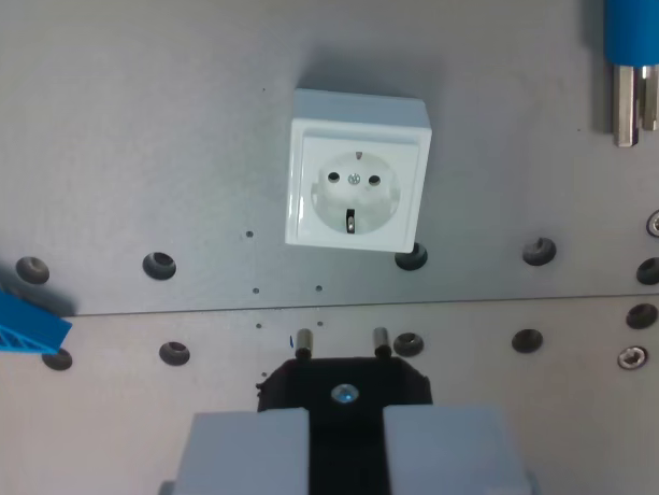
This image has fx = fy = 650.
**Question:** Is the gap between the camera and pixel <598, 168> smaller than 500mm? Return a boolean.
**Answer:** true

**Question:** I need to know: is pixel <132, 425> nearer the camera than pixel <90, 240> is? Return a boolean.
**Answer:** false

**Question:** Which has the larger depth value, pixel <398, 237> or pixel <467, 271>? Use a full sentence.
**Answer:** Comparing pixel <398, 237> with pixel <467, 271>, the object at greater depth is pixel <467, 271>.

